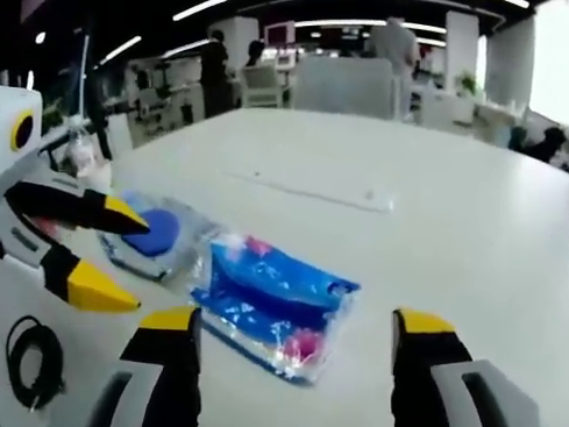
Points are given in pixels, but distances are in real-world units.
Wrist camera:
point (x=318, y=225) → point (x=243, y=78) length ... 285.1cm
point (x=318, y=159) observed depth ... 48.4cm
spatial distance point (x=318, y=159) to point (x=289, y=87) ... 298.5cm
more distant of point (x=289, y=87) / point (x=243, y=78) ... Point (x=289, y=87)
dist point (x=99, y=137) to point (x=148, y=133) ... 384.1cm
